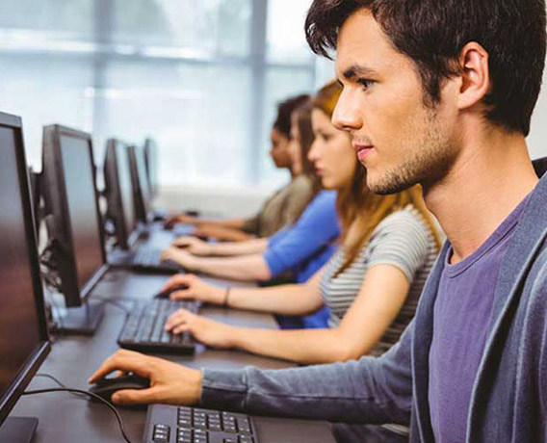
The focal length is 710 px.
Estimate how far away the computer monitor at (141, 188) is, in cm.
293.0
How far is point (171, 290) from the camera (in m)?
1.954
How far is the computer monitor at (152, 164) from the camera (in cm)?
420.7
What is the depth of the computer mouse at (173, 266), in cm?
243.8
